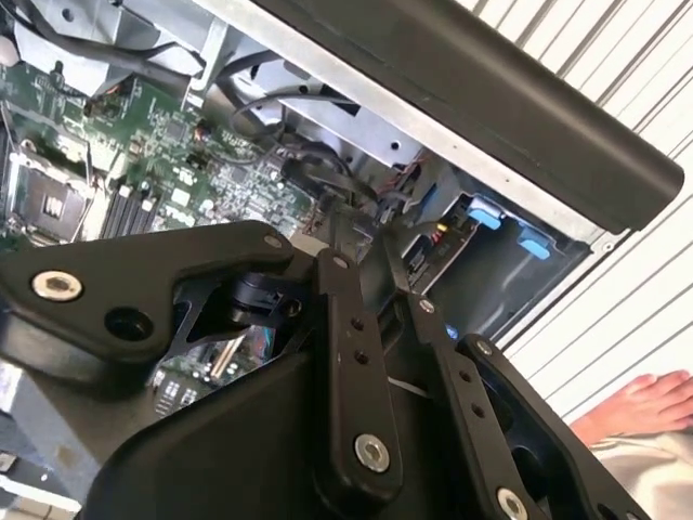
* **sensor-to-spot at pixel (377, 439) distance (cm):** 6.8
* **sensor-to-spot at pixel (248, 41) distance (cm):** 21.8
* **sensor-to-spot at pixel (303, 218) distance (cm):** 36.8
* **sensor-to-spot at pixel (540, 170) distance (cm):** 17.9
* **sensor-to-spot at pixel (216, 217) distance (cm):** 37.3
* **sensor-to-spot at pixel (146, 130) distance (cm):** 33.9
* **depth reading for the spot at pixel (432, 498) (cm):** 7.0
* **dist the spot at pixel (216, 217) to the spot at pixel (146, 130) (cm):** 8.7
